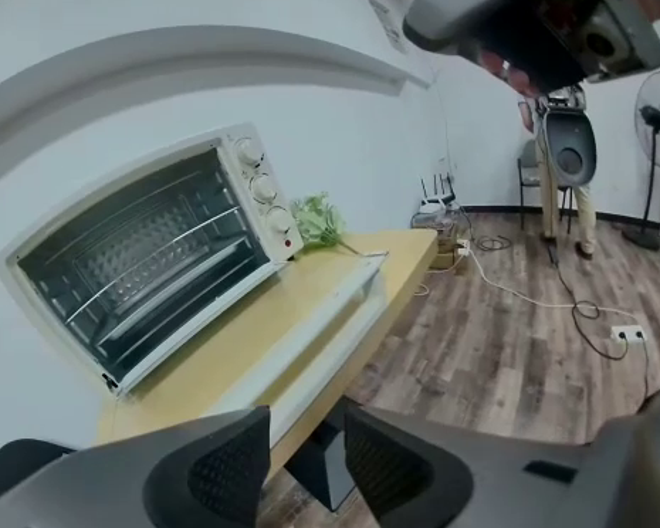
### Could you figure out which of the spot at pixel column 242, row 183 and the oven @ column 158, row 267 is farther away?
The oven @ column 158, row 267

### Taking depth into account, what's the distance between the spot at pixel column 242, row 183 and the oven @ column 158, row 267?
About 31.1 centimeters

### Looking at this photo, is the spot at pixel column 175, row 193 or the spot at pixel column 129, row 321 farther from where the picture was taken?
The spot at pixel column 175, row 193

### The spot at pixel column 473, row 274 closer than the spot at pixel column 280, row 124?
No

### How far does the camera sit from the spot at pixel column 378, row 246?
About 37.8 centimeters

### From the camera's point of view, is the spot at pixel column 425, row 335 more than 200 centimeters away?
No

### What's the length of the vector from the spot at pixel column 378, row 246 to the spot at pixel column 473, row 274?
About 138.6 centimeters

